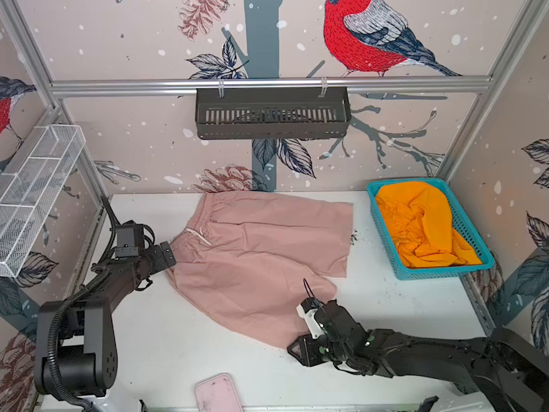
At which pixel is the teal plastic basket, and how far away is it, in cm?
(424, 231), 101.9 cm
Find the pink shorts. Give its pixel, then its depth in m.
(255, 267), 1.024 m
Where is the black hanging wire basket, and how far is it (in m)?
(222, 113), 0.952 m
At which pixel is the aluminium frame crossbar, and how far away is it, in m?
(483, 86), 0.937 m
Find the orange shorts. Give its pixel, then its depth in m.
(418, 214), 1.054 m
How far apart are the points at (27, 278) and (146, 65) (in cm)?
62.9
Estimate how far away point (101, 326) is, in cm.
47.8
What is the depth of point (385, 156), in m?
1.154
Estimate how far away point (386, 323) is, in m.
0.957
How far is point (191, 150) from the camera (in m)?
1.137
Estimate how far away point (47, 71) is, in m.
0.911
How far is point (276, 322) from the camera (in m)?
0.893
